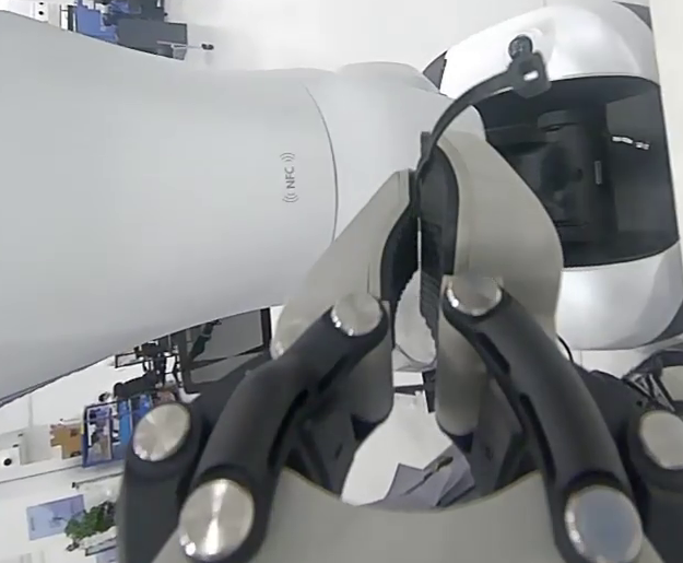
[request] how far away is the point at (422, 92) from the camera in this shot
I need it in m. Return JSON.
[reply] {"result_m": 0.470}
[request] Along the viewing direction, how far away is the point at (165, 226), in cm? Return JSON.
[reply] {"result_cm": 34.8}
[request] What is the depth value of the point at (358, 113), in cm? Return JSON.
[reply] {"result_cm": 42.5}
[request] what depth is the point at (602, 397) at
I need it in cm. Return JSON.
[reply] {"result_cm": 7.9}
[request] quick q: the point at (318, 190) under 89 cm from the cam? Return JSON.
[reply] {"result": true}
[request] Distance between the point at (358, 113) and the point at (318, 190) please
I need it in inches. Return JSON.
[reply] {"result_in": 3.2}
